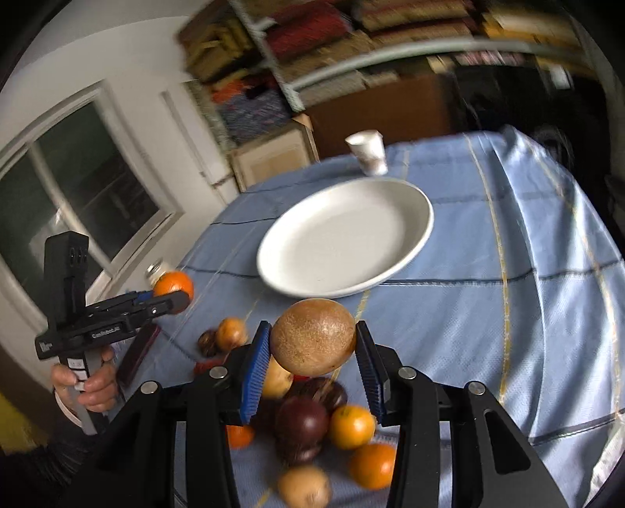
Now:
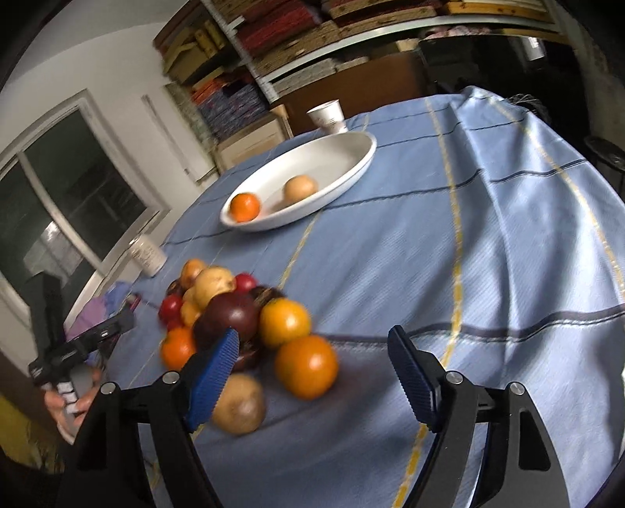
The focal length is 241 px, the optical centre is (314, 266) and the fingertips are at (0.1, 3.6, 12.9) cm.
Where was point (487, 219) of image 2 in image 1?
[534, 334]
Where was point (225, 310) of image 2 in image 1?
[299, 419]
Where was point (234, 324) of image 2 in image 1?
[308, 432]
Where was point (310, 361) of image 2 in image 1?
[382, 467]
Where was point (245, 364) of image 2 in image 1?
[312, 457]
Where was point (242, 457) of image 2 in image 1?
out of view
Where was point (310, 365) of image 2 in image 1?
[381, 470]
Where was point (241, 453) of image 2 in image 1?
out of view
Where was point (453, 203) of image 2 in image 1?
[505, 303]
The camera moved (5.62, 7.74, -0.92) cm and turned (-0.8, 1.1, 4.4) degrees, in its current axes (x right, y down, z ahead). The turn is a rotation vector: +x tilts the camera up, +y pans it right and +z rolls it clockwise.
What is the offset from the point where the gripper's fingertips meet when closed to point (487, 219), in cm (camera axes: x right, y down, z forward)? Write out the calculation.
In image 1: (534, 334)
Lens distortion: too large to triangulate
Estimated depth ≈ 14.8 cm
Right of the camera ≈ 13.3 cm
Down from the camera ≈ -3.6 cm
Offset = (right, down, depth) − fingertips = (13.3, -3.6, 14.8) − (0.1, 3.6, 12.9) = (13.2, -7.2, 1.9) cm
Between the fingers? no
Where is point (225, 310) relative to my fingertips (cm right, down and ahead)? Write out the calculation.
In image 1: (299, 419)
Lens distortion: too large to triangulate
Estimated depth ≈ 15.2 cm
Right of the camera ≈ -5.9 cm
Down from the camera ≈ 3.0 cm
Offset = (right, down, depth) − fingertips = (-5.9, 3.0, 15.2) − (0.1, 3.6, 12.9) = (-6.0, -0.6, 2.3) cm
Between the fingers? no
